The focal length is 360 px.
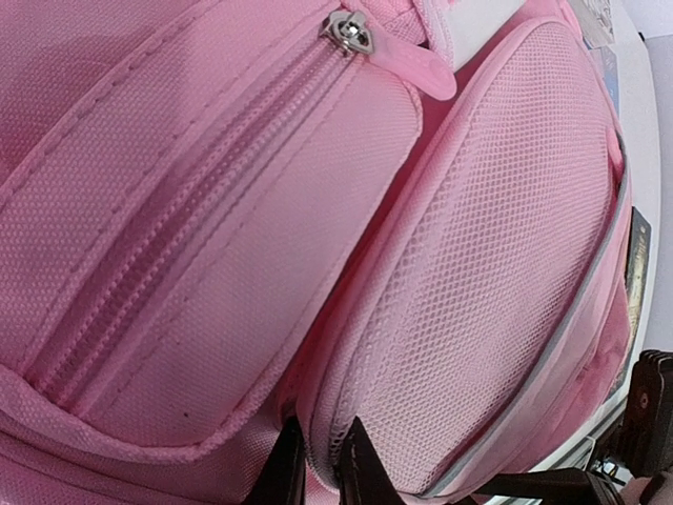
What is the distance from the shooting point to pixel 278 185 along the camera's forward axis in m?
0.07

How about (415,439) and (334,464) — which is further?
(415,439)

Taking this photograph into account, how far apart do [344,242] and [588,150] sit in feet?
0.41

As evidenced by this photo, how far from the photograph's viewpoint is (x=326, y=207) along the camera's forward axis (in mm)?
81

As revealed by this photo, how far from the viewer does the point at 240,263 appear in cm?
7.2

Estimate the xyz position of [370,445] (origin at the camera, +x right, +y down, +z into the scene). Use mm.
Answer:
(10, 46, 74)

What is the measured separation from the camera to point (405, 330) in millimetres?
91

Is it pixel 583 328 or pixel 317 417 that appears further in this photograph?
pixel 583 328

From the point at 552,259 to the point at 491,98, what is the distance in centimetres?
6.5

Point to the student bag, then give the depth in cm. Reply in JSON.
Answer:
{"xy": [210, 263], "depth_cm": 6.9}

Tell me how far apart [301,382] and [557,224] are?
4.23 inches

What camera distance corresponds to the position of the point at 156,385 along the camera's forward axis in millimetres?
66

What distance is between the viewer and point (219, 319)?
0.233ft

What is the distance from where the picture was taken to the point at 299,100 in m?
0.07

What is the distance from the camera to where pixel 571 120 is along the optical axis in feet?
0.39

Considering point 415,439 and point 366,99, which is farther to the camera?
point 415,439

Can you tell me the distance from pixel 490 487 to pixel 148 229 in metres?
0.19

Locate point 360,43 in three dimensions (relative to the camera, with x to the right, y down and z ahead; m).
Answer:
(0.008, -0.049, 0.078)
